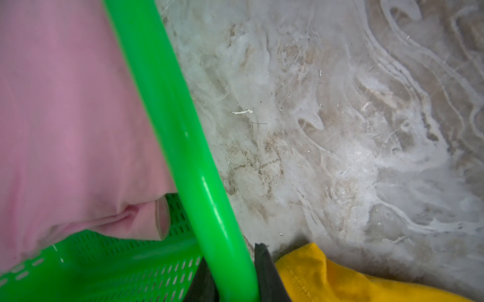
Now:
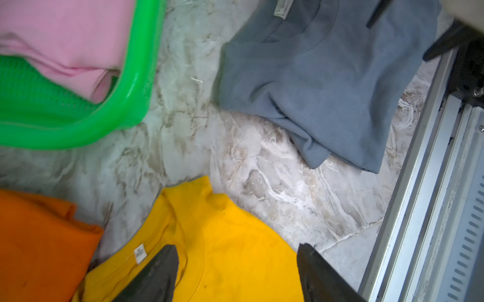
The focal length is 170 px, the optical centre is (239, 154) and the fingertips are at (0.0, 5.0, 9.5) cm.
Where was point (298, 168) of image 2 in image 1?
[456, 177]
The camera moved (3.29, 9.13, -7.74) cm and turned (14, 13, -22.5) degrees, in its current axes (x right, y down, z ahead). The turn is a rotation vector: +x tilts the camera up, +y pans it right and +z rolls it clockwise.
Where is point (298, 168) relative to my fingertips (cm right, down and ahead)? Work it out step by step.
Same point in image 1: (456, 177)
Lens distortion: small
With the camera's turn undone = (456, 177) rotated by (-14, -13, 22.5) degrees = (365, 279)
Disparity in y = 279 - 168 = 111 px
Pixels from centre = 279 - 154 = 125 px
Depth = (focal length · move down - pixels from centre · move ahead) / disparity = (170 · 9.13 - 125 · (-7.74)) / 111 = (1552.1 - (-967.5)) / 111 = 2519.6 / 111 = 22.7 cm
Right of the camera = (x - centre x) · depth / focal length = (298 - 239) · 22.7 / 170 = 7.9 cm
Down from the camera = (y - centre y) · depth / focal length = (168 - 154) · 22.7 / 170 = 1.9 cm
Offset = (right, down, depth) - fingertips = (7.9, 1.9, 22.7) - (0.0, 5.0, 9.5) = (7.9, -3.1, 13.2) cm
If I closed now, would that point be between the fingertips? no
